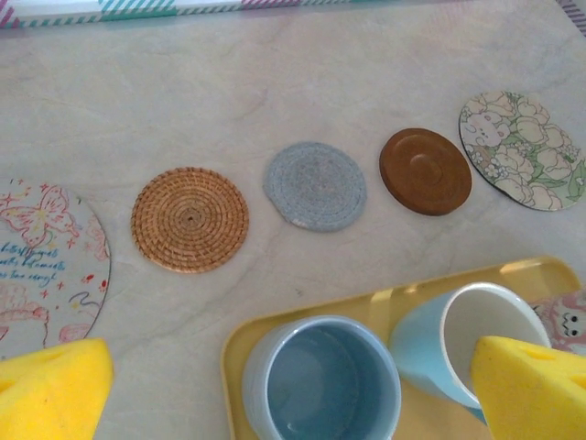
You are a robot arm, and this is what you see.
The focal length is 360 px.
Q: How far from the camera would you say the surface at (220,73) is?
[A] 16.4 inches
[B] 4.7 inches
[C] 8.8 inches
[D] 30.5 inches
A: [A]
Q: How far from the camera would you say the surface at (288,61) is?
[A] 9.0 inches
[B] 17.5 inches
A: [B]
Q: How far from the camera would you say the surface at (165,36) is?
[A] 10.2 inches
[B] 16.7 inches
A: [B]
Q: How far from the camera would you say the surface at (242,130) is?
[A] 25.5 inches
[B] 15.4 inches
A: [B]
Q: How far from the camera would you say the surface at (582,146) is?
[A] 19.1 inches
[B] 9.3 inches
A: [A]
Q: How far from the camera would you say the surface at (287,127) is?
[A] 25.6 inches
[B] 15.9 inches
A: [B]
